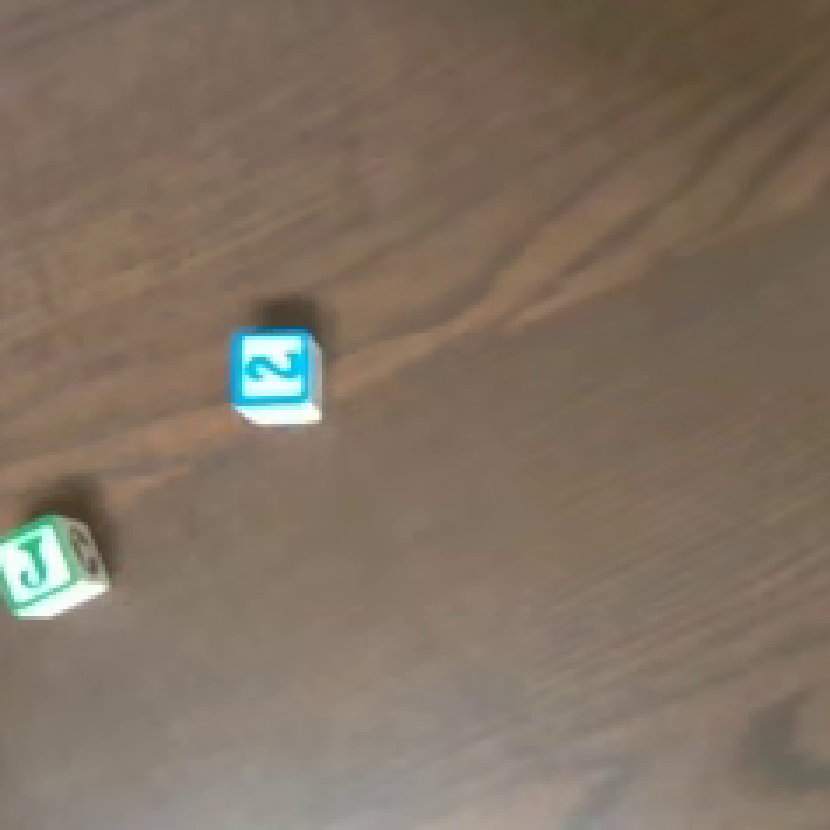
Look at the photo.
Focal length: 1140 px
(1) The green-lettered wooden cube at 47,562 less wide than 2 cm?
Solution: no
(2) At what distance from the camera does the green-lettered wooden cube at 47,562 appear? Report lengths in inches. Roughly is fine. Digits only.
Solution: 17
